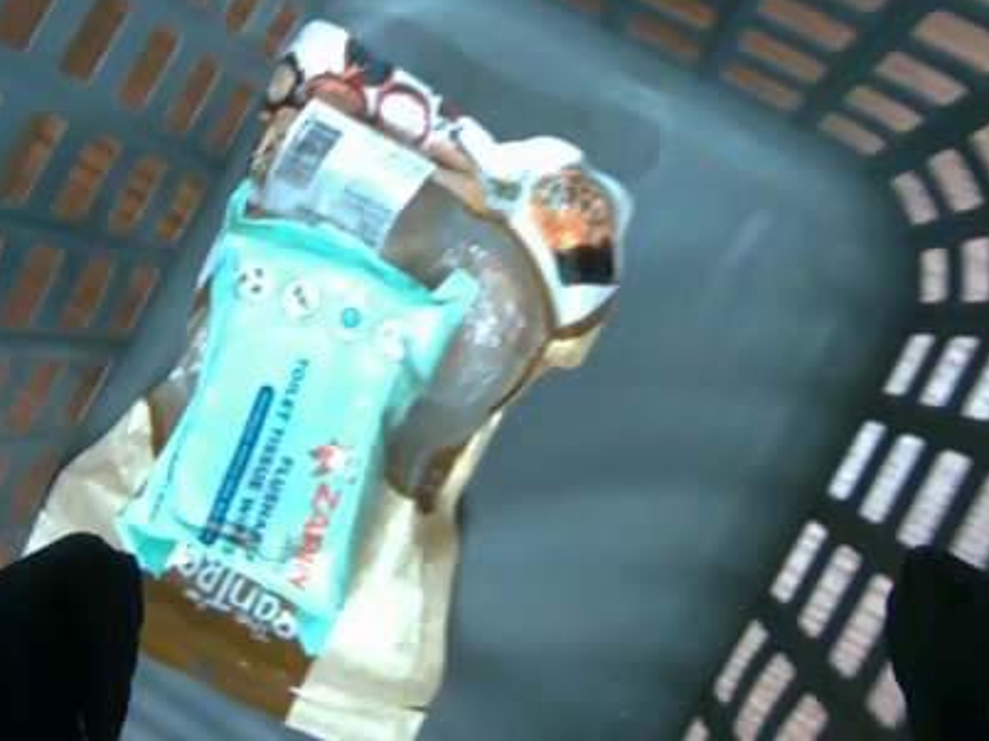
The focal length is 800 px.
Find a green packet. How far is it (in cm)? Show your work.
Location: (330, 326)
Endpoints: (227, 566), (356, 241)
Size in the image = sqrt((356 - 227)**2 + (566 - 241)**2) = 350 px
Real size ~ 10.0 cm
Depth = focal length * real size / size in the image = 800 * 10.0 / 350 = 22.9 cm
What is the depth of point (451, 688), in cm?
28.1
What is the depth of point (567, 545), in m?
0.28
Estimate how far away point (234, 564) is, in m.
0.23
